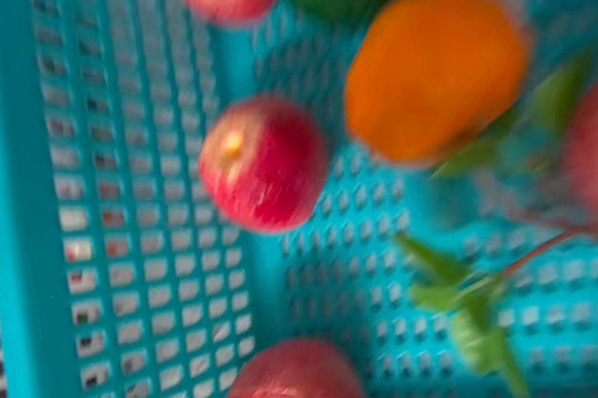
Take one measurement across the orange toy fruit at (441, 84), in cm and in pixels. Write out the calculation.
Physical size ≈ 4.7 cm
Opposite edges: (379, 13), (482, 131)
Apparent size = √((482 - 379)² + (131 - 13)²) = 157 px
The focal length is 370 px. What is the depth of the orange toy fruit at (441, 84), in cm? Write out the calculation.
Depth = focal length × physical size / apparent size = 370 × 4.7 / 157 = 11.1 cm
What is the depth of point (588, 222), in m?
0.129
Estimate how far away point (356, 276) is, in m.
0.182
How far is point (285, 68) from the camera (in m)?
0.190
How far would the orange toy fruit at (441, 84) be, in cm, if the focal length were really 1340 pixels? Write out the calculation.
Depth = focal length × physical size / apparent size = 1340 × 4.7 / 157 = 40.1 cm
